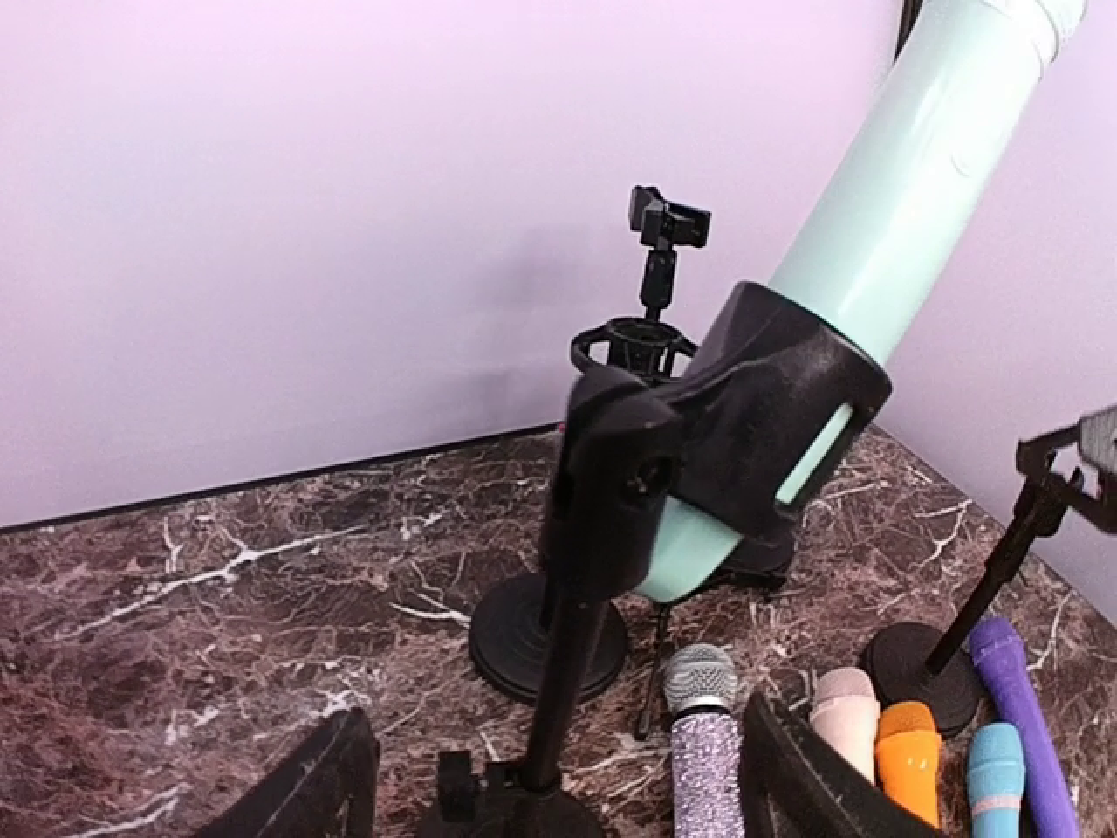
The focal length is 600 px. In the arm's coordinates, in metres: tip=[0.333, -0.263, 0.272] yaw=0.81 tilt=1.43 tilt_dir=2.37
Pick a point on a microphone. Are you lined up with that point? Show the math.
Microphone: at (700, 680)
Spot straight below the gripper: below the picture
Offset right in the picture ≈ 0.114 m
Offset up in the picture ≈ 0.154 m
Picture right, in the arm's axes = (cos(yaw), sin(yaw)) = (cos(0.81), sin(0.81)) = (0.689, 0.724)
Picture up, in the arm's axes = (-sin(yaw), cos(yaw)) = (-0.724, 0.689)
Move = offset right × picture right + offset up × picture up = 0.114 × (0.689, 0.724) + 0.154 × (-0.724, 0.689) = (-0.033, 0.189) m
New position = tip + move = (0.333, -0.263) + (-0.033, 0.189) = (0.300, -0.074) m
Length of the move = √((-0.033)² + 0.189²) = 0.192 m
Lined up (within 0.02 m)? 0.192 ≥ 0.02, so no
